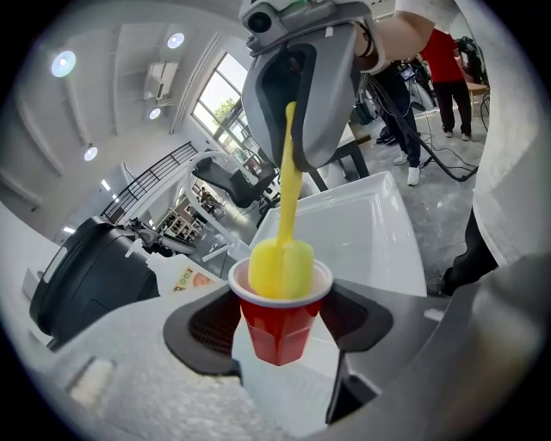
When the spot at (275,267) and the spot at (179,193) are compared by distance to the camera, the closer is the spot at (275,267).
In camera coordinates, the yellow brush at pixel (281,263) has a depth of 5.9 cm.
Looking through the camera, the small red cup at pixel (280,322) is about 7.1 cm away.
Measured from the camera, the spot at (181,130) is 444.2 cm away.
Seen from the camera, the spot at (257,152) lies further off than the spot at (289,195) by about 203.5 cm.
